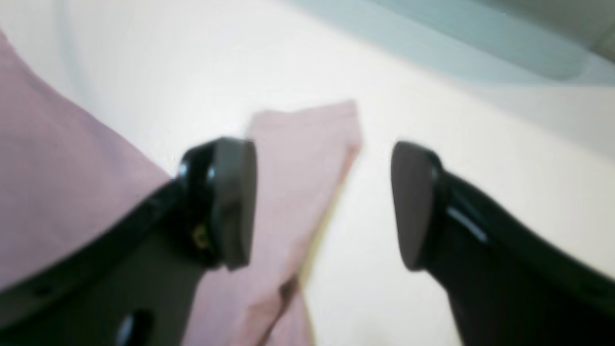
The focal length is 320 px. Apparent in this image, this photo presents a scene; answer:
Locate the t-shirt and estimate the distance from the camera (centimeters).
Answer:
(299,166), 31.4 centimeters

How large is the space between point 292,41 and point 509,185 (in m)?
0.28

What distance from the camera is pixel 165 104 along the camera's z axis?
0.34 metres

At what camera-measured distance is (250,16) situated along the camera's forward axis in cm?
37.5

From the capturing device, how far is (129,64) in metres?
0.35

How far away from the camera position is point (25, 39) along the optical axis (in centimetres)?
36.7

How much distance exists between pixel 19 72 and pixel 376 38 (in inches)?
15.36

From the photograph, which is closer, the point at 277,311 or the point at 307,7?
the point at 277,311

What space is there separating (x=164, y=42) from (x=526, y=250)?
39.9cm

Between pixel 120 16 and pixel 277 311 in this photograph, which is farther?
pixel 120 16

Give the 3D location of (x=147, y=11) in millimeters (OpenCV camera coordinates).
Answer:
(-184, -187, 378)

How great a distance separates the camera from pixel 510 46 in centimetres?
36.0

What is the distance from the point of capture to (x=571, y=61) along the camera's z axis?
35.4 centimetres

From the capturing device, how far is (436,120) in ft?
1.08

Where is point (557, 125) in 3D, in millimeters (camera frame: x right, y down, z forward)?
(271, -51, 328)

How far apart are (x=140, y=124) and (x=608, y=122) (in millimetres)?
500

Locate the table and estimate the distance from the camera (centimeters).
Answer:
[472,120], 33.0 centimeters

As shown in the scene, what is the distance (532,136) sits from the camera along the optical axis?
1.062 feet
